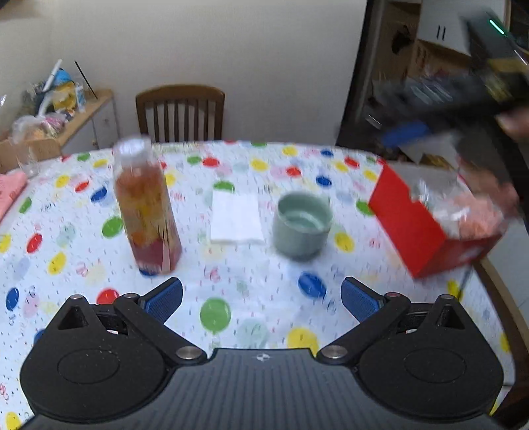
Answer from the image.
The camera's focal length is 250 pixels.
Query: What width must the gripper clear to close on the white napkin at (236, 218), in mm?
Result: 83 millimetres
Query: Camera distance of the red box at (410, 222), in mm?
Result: 362 millimetres
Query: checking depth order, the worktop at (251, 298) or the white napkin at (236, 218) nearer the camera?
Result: the worktop
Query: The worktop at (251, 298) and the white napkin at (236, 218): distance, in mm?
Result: 148 millimetres
